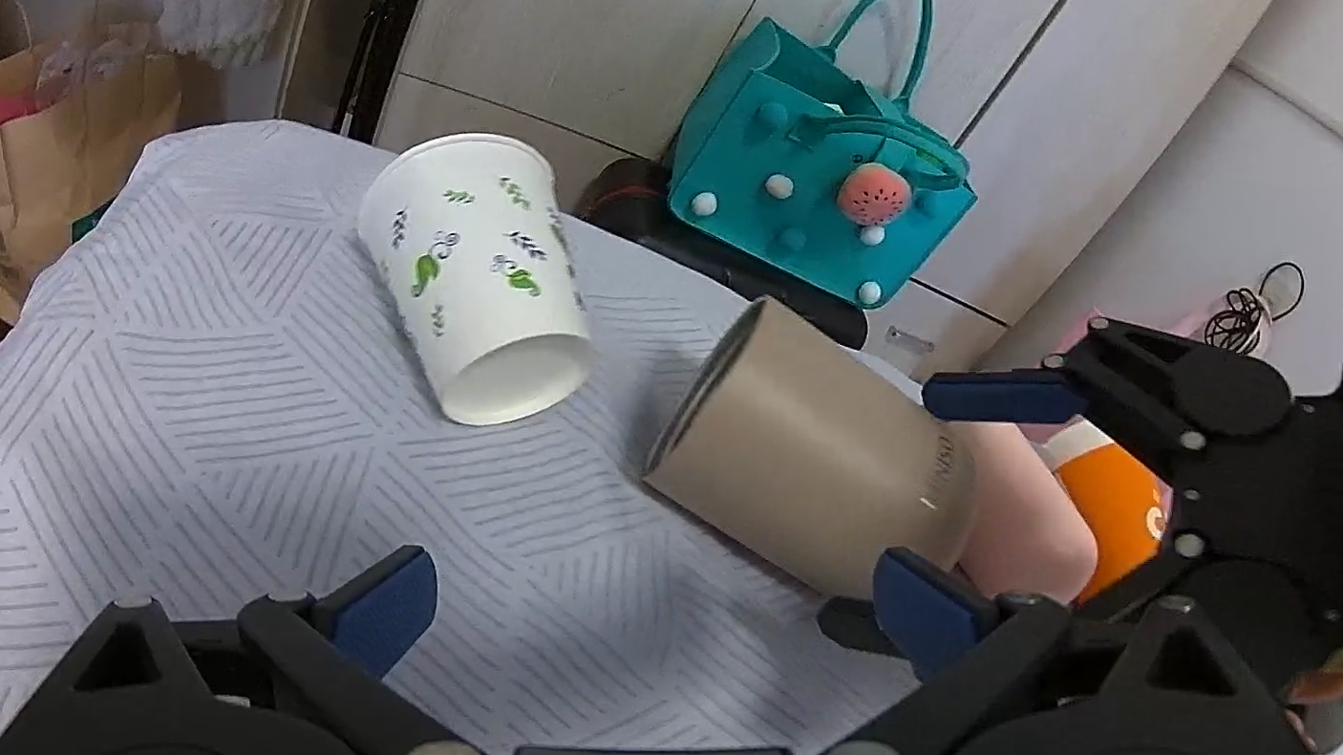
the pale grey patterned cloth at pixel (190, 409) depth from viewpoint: 18.0 cm
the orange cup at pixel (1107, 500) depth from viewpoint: 32.8 cm
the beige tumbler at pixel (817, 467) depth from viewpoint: 21.3 cm
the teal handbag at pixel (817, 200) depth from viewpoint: 70.4 cm
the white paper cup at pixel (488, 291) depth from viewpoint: 20.4 cm
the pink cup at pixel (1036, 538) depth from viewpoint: 27.5 cm
